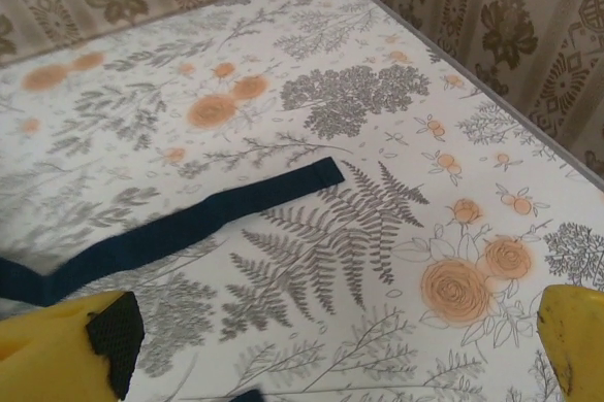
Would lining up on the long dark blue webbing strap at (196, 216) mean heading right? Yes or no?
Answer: No
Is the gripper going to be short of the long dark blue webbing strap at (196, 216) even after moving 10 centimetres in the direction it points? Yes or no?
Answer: Yes
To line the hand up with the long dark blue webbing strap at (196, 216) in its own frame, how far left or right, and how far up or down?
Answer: 9.2 centimetres left; 8.1 centimetres down
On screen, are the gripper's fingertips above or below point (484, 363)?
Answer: Above
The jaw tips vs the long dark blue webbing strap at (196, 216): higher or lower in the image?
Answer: Lower
